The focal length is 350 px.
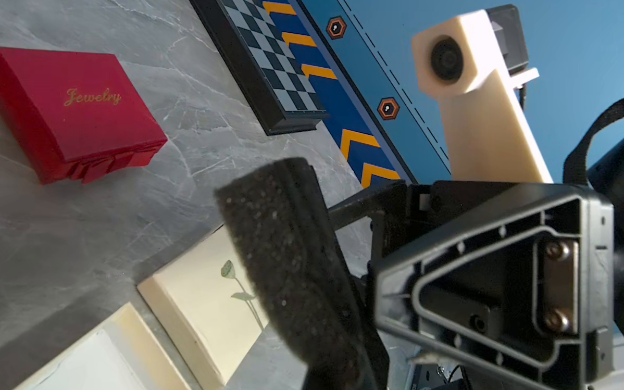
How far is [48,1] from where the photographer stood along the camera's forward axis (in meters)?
0.324

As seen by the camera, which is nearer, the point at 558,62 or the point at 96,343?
the point at 96,343

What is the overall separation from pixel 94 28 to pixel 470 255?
0.399 m

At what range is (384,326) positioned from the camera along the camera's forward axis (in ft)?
0.324

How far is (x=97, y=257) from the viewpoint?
26.0 cm

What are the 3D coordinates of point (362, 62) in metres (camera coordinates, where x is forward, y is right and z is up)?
(0.694, 0.105, 0.259)

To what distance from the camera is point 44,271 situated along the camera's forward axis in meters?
0.234

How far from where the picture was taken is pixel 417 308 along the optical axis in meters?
0.101

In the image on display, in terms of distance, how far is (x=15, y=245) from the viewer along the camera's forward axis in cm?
22.9

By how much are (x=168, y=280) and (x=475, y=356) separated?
21.4 centimetres

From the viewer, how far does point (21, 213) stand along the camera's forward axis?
23.7 centimetres

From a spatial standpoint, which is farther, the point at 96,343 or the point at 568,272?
the point at 96,343

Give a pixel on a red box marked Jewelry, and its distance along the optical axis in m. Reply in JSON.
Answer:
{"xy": [73, 109], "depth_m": 0.252}

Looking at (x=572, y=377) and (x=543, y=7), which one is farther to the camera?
(x=543, y=7)

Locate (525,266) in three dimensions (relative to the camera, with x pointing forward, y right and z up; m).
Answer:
(0.115, 0.072, -0.022)

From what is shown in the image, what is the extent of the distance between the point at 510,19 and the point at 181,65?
38.2 centimetres

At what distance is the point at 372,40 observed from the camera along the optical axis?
0.677 meters

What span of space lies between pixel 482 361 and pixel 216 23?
51.9 cm
